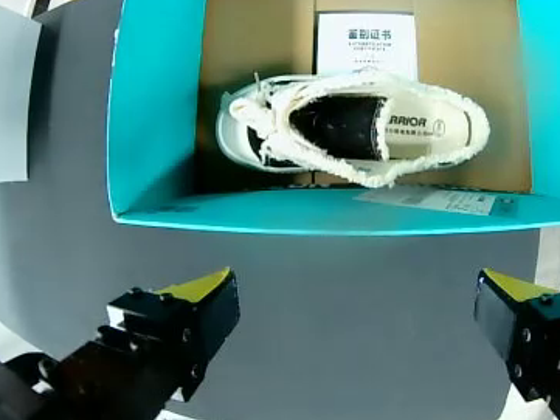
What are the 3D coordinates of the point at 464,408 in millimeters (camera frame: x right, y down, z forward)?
(238, 303, 355)

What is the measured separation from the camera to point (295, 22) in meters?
0.33

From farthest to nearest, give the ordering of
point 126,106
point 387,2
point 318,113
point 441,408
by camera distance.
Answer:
point 441,408 → point 387,2 → point 318,113 → point 126,106

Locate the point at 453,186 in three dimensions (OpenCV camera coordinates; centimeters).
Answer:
(18.2, -2.2, 31.0)

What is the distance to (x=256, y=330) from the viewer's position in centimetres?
39.6

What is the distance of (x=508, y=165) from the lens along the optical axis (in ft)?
0.96

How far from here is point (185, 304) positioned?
0.09 metres

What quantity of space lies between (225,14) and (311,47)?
11.8 centimetres

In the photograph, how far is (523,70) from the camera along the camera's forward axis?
26.9 cm

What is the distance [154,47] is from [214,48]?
10.5cm

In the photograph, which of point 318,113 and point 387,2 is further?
point 387,2

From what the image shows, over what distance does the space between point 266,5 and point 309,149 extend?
20.9 centimetres

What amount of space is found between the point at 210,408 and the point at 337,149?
440mm

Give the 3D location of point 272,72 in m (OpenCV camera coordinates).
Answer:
(-0.013, -0.151, 0.341)

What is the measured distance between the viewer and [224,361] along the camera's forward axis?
41.7cm

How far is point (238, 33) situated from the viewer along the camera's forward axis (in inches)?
13.48

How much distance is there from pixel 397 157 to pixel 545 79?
0.603 ft

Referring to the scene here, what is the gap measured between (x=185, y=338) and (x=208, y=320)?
15 mm

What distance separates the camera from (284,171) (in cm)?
31.5

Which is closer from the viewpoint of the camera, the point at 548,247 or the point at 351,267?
the point at 351,267

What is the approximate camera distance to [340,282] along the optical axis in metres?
0.36

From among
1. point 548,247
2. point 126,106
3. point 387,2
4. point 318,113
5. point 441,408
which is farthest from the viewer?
point 548,247

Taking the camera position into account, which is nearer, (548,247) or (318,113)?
(318,113)
